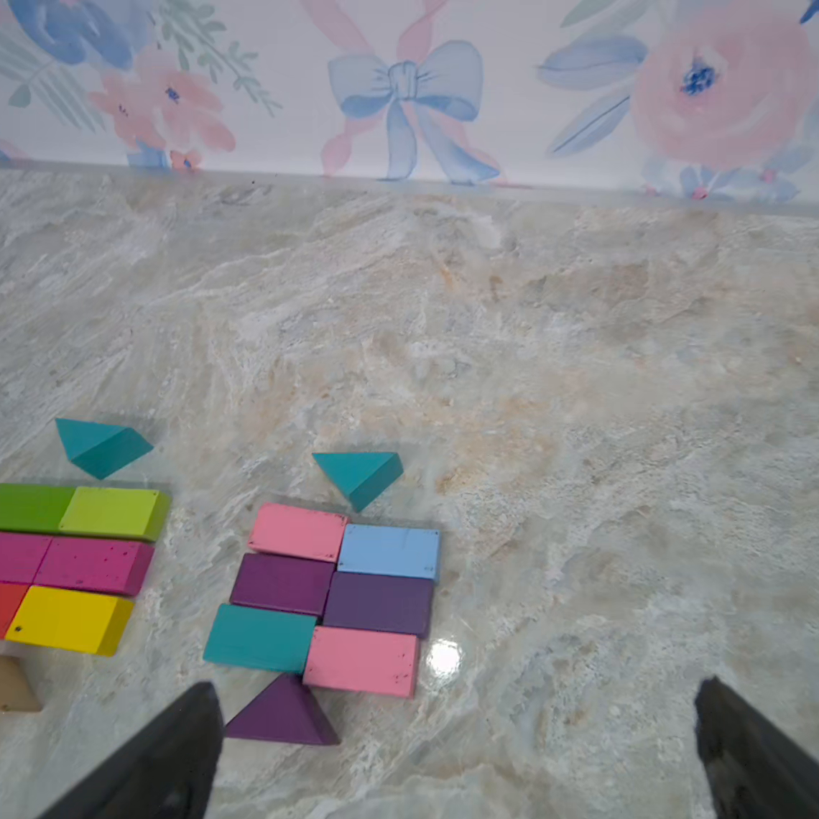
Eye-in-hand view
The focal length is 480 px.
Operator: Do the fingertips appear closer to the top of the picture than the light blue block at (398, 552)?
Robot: No.
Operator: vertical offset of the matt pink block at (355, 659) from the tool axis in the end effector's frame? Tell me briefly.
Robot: The gripper should go 14.2 cm down.
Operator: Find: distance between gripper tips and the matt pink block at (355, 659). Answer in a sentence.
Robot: The Euclidean distance from the gripper fingertips to the matt pink block at (355, 659) is 20.2 cm.
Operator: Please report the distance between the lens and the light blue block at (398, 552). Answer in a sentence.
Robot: Seen from the camera, the light blue block at (398, 552) lies at a depth of 30.1 cm.
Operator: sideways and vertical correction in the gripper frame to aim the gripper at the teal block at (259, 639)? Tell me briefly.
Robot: Go 12.1 cm left and 13.8 cm down.
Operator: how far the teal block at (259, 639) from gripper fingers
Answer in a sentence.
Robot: The straight-line distance between the gripper tips and the teal block at (259, 639) is 23.0 cm.
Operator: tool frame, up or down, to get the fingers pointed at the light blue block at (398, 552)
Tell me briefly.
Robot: Move down.
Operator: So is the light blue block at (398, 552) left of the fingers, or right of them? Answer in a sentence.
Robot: Horizontally, the light blue block at (398, 552) is offset from the gripper to the left.
